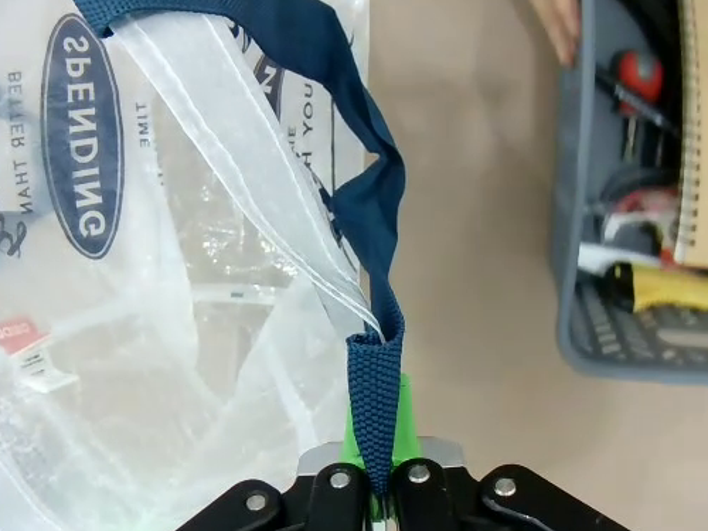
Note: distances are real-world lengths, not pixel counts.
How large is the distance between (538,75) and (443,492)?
0.311 metres

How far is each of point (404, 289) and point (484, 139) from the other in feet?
0.399

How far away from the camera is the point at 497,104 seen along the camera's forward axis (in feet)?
1.087

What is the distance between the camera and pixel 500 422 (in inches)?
14.53

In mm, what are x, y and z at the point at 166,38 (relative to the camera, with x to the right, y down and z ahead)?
(-38, -46, 91)

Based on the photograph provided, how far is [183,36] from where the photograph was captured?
92 mm

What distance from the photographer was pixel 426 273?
1.184ft

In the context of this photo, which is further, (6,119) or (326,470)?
(6,119)

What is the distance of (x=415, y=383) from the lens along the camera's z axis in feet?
1.235

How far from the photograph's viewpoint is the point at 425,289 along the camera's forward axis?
363 millimetres

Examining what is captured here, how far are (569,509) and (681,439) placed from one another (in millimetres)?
362

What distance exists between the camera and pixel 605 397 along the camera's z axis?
351 millimetres

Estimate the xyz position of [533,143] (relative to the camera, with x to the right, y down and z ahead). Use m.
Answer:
(0.124, -0.086, 0.332)

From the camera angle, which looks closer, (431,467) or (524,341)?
(431,467)

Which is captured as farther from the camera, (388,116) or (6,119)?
(388,116)

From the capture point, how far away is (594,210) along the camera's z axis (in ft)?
1.020

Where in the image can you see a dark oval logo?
(84, 152)

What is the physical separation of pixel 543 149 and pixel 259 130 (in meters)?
0.280
